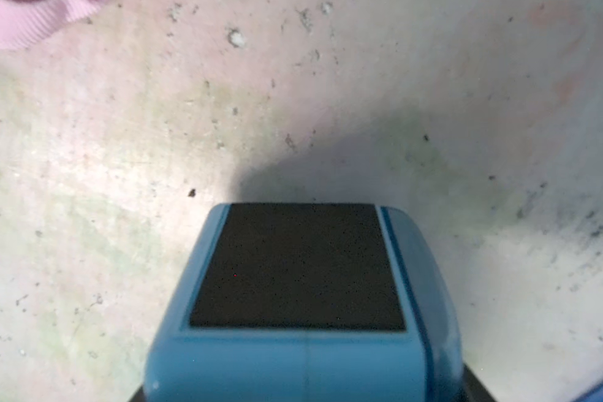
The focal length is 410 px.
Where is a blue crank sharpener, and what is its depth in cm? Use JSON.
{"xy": [306, 365], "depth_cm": 6.6}
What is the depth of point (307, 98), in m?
0.117
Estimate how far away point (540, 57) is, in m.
0.109
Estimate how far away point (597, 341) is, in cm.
13.6
